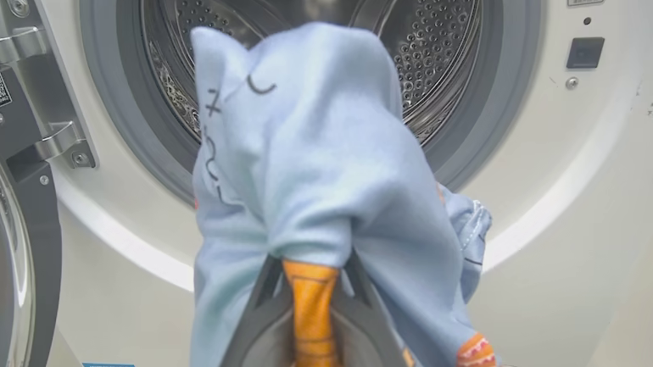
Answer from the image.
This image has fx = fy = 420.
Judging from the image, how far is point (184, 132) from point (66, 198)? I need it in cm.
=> 12.8 centimetres
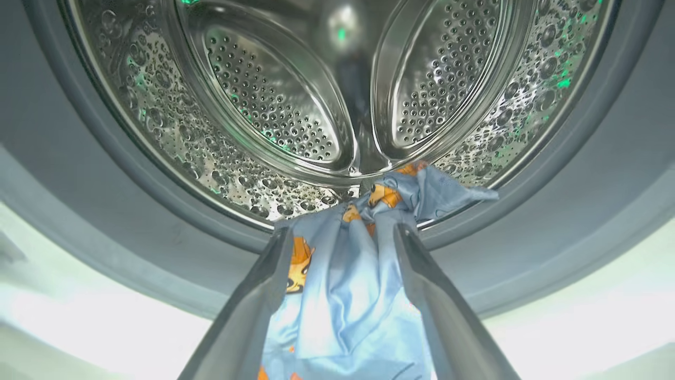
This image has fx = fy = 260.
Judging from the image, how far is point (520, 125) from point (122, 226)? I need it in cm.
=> 40.2 centimetres
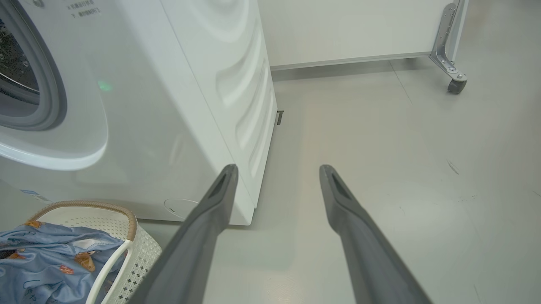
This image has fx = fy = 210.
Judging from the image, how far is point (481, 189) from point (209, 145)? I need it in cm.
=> 56.9 centimetres
